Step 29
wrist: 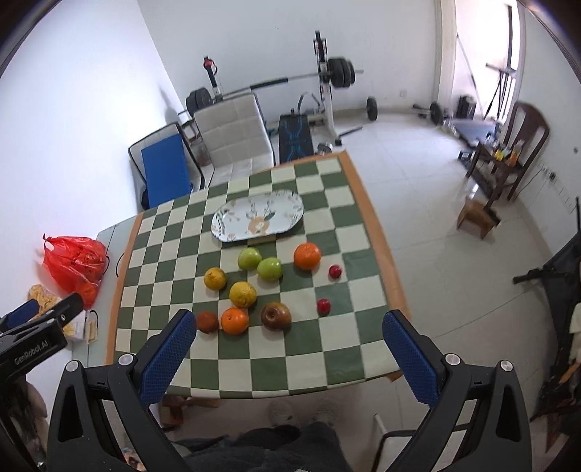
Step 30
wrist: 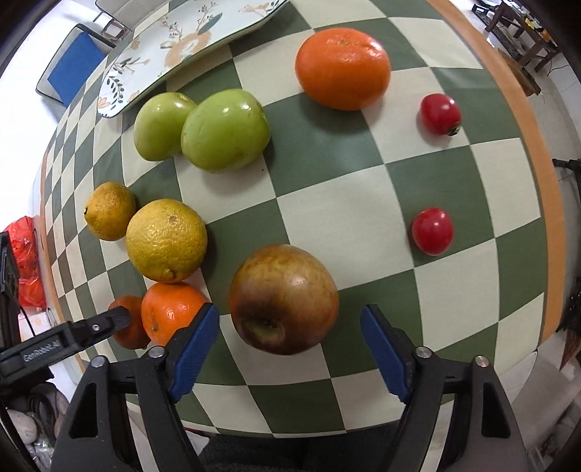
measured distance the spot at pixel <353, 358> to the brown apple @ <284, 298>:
4.0 inches
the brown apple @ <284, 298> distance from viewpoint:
3.9 inches
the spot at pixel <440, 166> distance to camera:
5.1 inches
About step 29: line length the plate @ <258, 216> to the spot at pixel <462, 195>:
70.9 inches
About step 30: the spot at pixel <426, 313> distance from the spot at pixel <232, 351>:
6.5 inches
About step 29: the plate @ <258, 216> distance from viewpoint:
26.9 inches
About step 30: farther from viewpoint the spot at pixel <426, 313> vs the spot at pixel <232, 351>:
The spot at pixel <232, 351>
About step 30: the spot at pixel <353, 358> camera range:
6.1 inches
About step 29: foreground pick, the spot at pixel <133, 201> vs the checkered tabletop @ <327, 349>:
The checkered tabletop @ <327, 349>
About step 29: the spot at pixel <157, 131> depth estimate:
43.6 inches
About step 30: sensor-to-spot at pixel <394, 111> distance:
5.2 inches
